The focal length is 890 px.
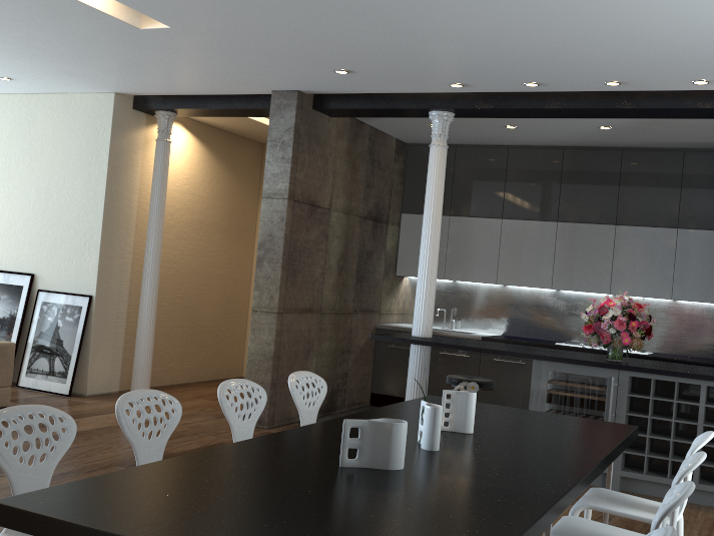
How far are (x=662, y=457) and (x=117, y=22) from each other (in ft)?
16.2

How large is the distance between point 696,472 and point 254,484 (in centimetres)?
466

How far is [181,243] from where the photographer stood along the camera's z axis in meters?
9.87

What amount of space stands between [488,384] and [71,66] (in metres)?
4.44

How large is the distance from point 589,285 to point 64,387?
541 centimetres

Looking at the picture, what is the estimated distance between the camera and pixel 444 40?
585cm

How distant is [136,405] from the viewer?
3.62m

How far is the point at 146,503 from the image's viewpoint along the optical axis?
7.81 feet

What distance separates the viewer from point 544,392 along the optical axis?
22.6ft

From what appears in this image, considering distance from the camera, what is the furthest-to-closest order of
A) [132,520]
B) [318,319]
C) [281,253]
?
[318,319] → [281,253] → [132,520]

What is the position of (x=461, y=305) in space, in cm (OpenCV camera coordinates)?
(120, 43, 1030)

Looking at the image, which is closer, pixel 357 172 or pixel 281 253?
pixel 281 253

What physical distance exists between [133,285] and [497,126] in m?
4.03

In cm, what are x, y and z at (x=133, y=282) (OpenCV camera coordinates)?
(-232, 15, 915)

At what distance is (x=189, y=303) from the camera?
10101 mm

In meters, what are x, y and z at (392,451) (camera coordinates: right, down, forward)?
(0.12, 0.64, 3.11)

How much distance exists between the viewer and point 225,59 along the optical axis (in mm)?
6893

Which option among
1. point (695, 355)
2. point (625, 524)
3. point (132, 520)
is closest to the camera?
point (132, 520)

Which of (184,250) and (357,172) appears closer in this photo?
(357,172)

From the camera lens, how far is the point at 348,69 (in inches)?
271

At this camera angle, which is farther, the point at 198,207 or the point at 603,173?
the point at 198,207

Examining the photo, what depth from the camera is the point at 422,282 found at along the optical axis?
303 inches

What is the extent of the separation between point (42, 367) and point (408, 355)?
3.80 m
